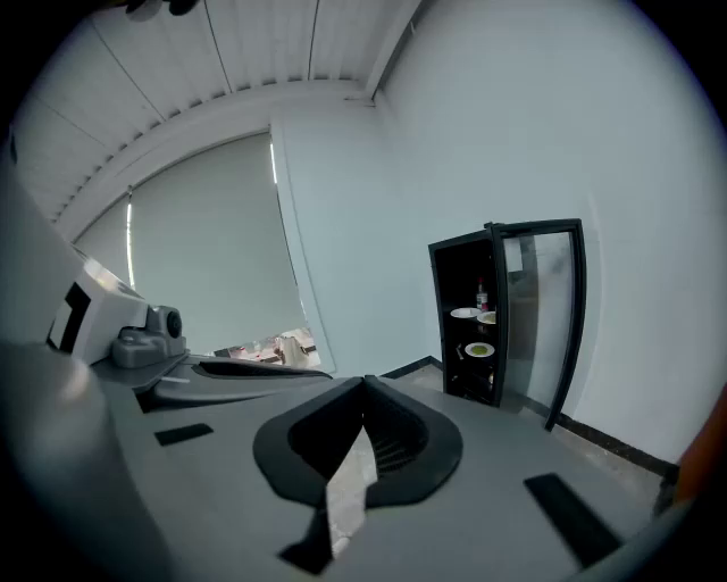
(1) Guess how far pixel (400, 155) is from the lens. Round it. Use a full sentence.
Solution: Along the camera's viewing axis, pixel (400, 155) is 123 cm out.
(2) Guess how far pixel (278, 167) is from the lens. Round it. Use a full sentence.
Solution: Along the camera's viewing axis, pixel (278, 167) is 107 cm out.
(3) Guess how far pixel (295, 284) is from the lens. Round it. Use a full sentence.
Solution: Along the camera's viewing axis, pixel (295, 284) is 121 cm out.
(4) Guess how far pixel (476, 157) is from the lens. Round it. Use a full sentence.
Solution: Along the camera's viewing axis, pixel (476, 157) is 70 cm out.
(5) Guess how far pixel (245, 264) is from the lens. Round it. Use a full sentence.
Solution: Along the camera's viewing axis, pixel (245, 264) is 111 cm out.
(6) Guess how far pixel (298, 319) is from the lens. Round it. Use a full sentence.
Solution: Along the camera's viewing axis, pixel (298, 319) is 124 cm out.
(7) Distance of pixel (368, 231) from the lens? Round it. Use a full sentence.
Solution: The depth at pixel (368, 231) is 129 cm.
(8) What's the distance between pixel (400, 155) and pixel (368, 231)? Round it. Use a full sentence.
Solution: The distance of pixel (400, 155) from pixel (368, 231) is about 76 cm.
